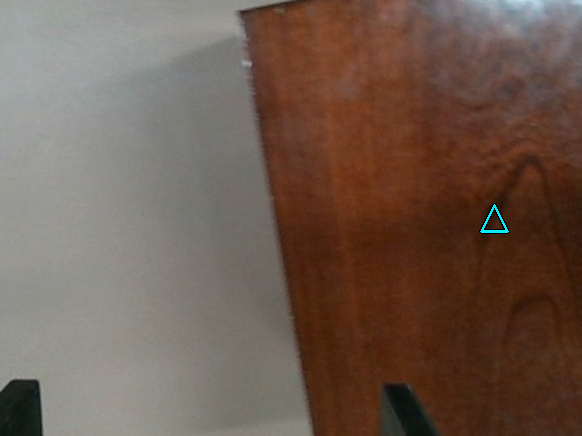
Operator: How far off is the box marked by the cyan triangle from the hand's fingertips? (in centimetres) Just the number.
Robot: 25.5
